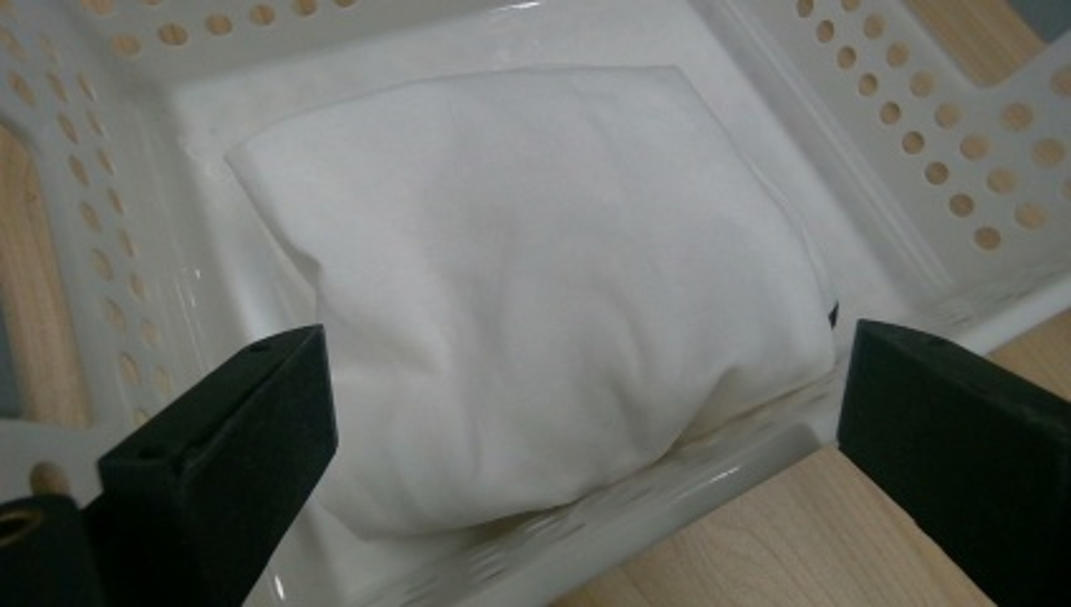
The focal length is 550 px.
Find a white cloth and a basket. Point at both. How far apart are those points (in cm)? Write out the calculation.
White cloth: at (534, 226), depth ~ 14.7 cm
Basket: at (915, 160), depth ~ 21.3 cm
Gap in the image plane ~ 15.3 cm
Depth gap = 21.3 - 14.7 = 6.6 cm
Distance = sqrt(gap in the image plane**2 + depth gap**2) = sqrt(15.3**2 + 6.6**2) = 16.7 cm
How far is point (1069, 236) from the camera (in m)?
0.18
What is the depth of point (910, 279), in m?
0.22
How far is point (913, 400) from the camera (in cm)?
7.3
